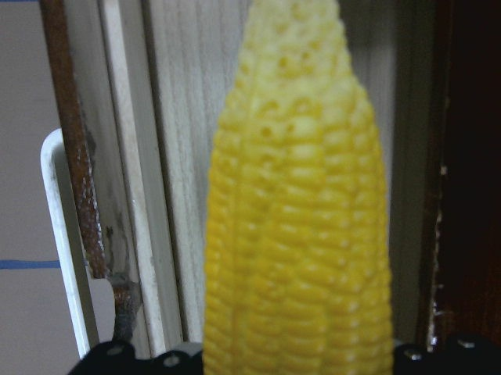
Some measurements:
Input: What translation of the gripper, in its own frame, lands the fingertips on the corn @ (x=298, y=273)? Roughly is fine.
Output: You'd move 0.00 m right, 0.04 m up and 0.06 m back.
